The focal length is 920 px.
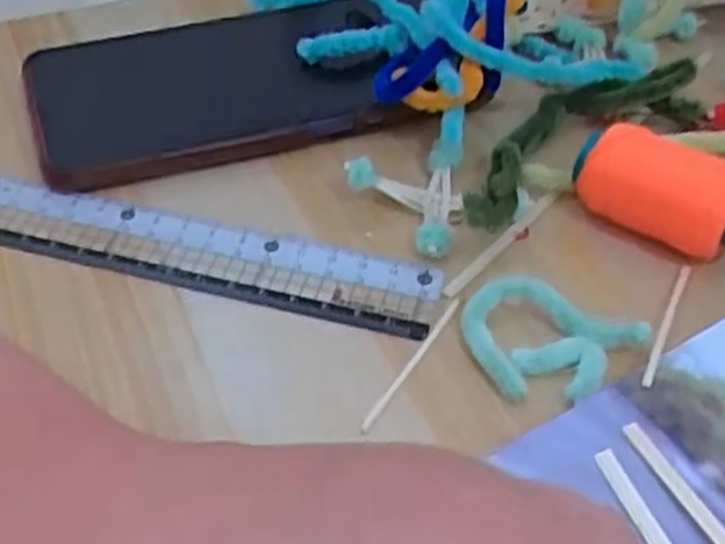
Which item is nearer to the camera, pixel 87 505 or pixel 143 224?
pixel 87 505

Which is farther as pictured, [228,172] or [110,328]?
[228,172]

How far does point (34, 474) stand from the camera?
14.8 centimetres

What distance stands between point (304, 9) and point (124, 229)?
14.1cm

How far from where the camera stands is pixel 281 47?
0.389 meters

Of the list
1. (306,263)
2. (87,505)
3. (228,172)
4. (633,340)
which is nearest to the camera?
(87,505)

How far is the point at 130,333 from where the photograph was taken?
0.899ft

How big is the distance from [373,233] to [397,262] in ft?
0.055

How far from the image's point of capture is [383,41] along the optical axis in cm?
34.4

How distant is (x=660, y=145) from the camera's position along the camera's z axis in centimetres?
28.6

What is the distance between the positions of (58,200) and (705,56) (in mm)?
259

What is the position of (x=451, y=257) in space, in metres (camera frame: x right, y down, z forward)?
(0.028, -0.005, 0.288)

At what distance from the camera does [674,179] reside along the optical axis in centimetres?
28.0

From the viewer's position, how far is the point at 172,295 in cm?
27.5

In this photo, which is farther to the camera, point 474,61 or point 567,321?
point 474,61

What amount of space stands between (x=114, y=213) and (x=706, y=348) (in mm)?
186

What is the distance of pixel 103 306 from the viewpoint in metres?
0.272

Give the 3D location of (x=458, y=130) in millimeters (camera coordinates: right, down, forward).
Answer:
(33, -48, 314)

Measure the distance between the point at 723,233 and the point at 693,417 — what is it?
0.064 meters

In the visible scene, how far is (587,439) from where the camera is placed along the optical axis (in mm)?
235

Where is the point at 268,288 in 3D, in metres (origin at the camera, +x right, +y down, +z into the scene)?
(-0.029, 0.005, 0.279)

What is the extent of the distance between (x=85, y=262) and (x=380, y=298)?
9.4 centimetres

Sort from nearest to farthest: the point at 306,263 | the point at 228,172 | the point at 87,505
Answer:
the point at 87,505, the point at 306,263, the point at 228,172
